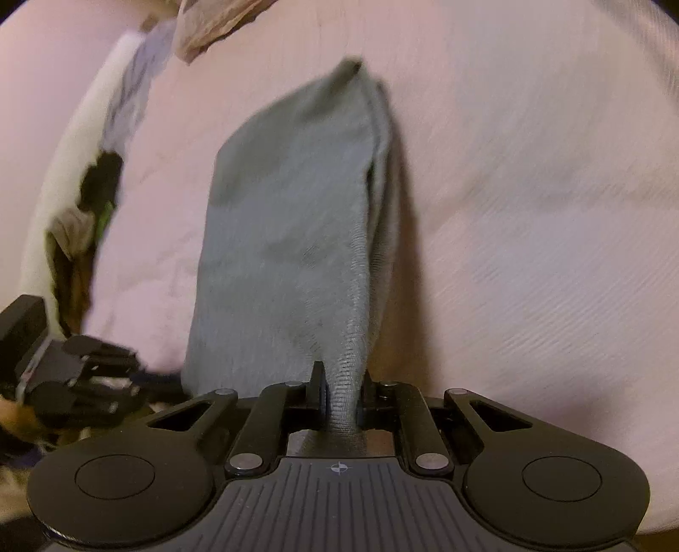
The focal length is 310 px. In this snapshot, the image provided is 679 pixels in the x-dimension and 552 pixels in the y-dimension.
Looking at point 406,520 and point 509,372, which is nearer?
point 406,520

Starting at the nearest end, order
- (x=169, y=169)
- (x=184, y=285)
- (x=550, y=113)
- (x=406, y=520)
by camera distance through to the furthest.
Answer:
1. (x=406, y=520)
2. (x=550, y=113)
3. (x=184, y=285)
4. (x=169, y=169)

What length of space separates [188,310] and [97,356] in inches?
5.35

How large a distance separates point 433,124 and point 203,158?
354 mm

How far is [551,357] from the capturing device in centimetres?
17.9

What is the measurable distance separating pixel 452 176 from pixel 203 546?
0.265 m

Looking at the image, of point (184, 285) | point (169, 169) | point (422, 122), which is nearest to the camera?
point (422, 122)

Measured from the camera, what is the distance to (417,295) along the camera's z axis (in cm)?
23.6

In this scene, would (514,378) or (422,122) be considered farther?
(422,122)

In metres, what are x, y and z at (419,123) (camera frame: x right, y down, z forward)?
(0.081, -0.152, 0.249)

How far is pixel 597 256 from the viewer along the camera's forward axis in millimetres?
166

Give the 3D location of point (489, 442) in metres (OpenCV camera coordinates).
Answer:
(0.036, 0.034, 0.059)

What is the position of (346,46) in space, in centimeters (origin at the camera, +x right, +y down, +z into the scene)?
(2.2, -31.3, 31.2)

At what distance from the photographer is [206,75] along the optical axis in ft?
1.650

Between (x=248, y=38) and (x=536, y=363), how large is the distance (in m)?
0.676

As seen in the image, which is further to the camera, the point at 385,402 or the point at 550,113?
the point at 550,113

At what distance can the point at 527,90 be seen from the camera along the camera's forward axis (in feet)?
0.641

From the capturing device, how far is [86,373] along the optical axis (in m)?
0.236

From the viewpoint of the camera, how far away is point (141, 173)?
584 mm

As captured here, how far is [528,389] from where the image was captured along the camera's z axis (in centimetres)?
18.3

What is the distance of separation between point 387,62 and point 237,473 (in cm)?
37.4

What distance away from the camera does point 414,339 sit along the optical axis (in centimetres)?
23.2

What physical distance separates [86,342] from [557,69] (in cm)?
54.8
